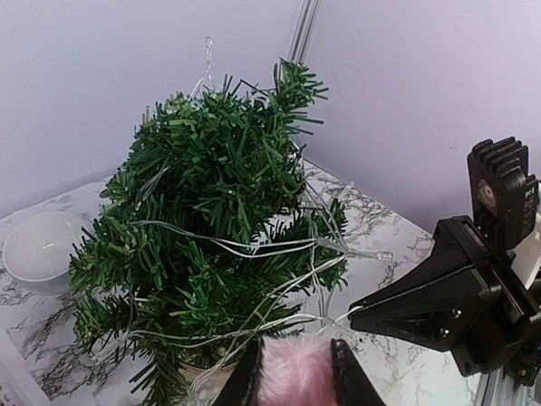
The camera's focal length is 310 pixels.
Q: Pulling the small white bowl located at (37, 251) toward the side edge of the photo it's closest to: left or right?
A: left
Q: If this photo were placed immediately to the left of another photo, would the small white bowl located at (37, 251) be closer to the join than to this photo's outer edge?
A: no
